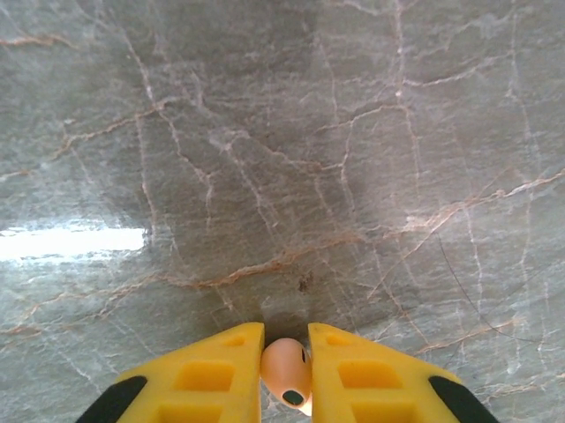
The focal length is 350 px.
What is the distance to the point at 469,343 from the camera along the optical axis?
0.107 metres

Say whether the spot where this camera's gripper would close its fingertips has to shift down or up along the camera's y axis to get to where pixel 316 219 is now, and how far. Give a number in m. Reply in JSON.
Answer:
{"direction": "up", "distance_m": 0.033}

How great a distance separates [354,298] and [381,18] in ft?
0.212

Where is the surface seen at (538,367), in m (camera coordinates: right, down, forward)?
(0.087, 0.055, 0.118)

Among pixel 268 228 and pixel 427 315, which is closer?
pixel 268 228

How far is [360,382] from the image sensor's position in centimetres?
7.2

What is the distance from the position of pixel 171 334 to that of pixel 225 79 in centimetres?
6.4

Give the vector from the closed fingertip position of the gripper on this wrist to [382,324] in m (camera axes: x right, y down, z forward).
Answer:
(0.027, -0.002, 0.004)

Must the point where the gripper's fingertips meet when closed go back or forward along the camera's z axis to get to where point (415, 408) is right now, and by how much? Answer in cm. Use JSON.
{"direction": "back", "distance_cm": 3.6}

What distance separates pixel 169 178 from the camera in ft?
0.224

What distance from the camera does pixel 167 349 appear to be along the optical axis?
9.0 cm

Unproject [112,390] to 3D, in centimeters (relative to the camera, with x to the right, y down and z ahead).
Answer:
(-3.0, 3.2, 5.9)

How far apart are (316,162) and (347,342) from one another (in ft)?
0.135

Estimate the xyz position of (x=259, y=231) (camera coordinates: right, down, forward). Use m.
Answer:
(-0.006, 0.005, 0.077)

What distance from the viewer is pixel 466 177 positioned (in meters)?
0.078

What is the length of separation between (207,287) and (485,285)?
0.076m

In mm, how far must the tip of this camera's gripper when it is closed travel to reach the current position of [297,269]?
23

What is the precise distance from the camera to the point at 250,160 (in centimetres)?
6.9

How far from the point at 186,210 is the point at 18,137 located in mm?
32

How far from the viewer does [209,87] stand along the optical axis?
0.202 ft

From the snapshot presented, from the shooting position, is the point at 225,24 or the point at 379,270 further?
the point at 379,270

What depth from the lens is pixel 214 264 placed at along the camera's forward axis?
0.079m

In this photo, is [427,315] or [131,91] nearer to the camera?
[131,91]

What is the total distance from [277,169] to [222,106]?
0.054ft

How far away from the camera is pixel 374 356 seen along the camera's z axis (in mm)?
71
